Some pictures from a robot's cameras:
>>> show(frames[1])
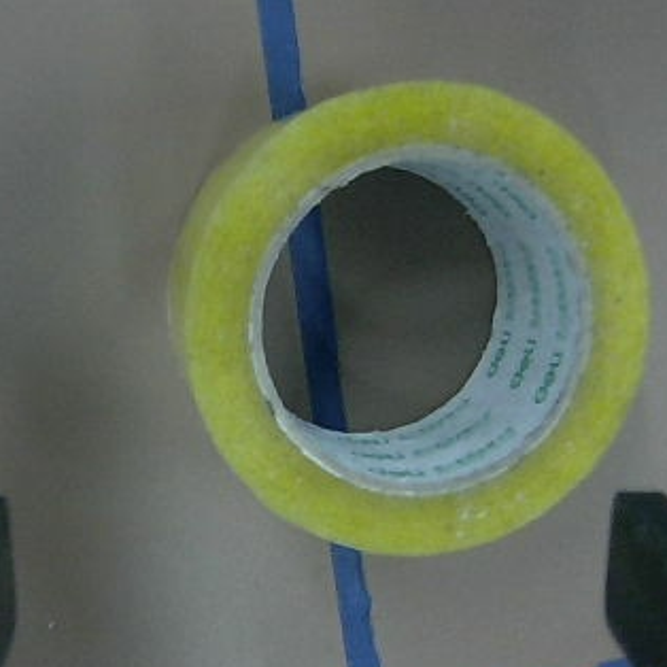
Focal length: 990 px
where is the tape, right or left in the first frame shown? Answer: Right.
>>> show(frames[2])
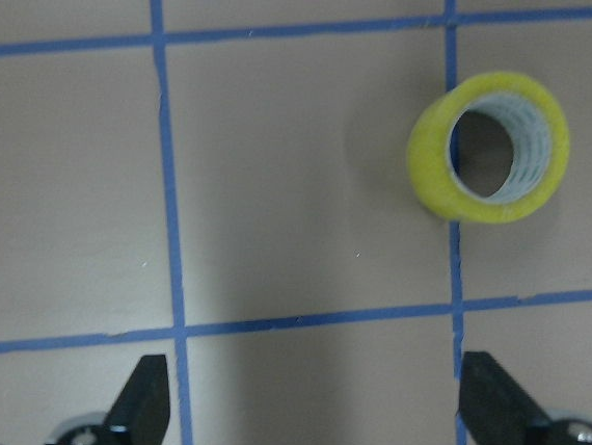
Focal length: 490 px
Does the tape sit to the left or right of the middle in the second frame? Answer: Right.
